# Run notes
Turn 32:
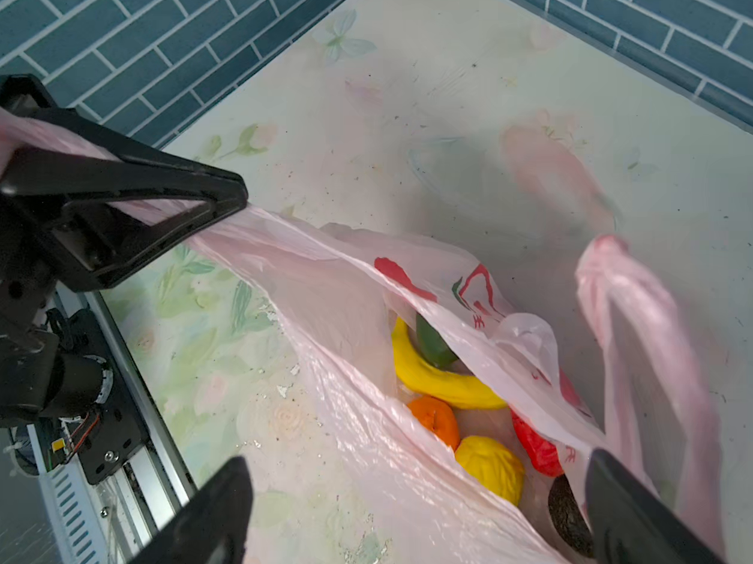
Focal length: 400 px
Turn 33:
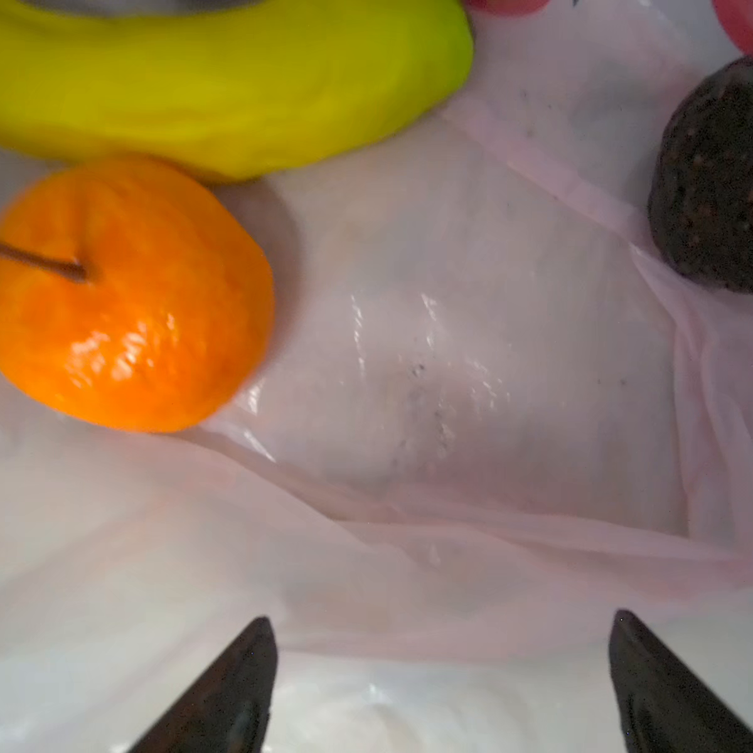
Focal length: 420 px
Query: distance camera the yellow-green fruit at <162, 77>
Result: Close to 9.9 centimeters.
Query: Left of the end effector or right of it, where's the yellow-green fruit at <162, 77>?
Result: Left, judging by the image.
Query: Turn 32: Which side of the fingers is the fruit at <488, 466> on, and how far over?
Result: About 7.0 centimeters right.
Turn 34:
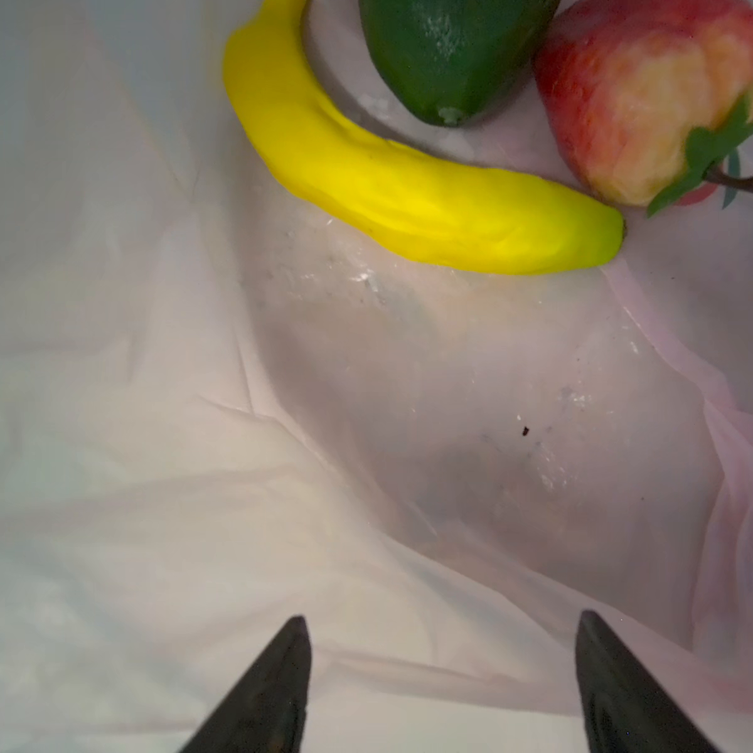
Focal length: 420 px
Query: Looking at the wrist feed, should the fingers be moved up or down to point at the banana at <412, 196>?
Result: Up, in the image.
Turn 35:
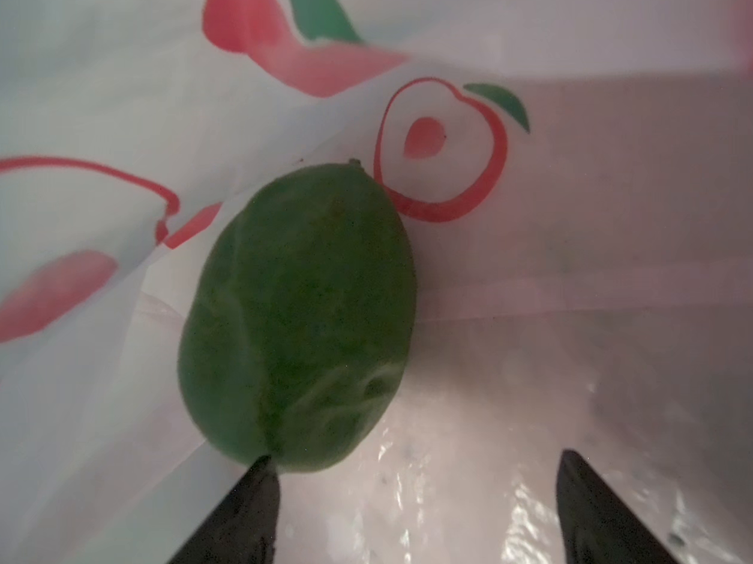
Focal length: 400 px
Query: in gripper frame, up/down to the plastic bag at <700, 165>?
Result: 5.8 centimeters up relative to the gripper axis.
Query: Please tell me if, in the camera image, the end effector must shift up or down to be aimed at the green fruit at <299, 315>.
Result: Up in the wrist-cam view.
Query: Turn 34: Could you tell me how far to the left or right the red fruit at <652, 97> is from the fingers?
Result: Estimate: 6.6 centimeters right.
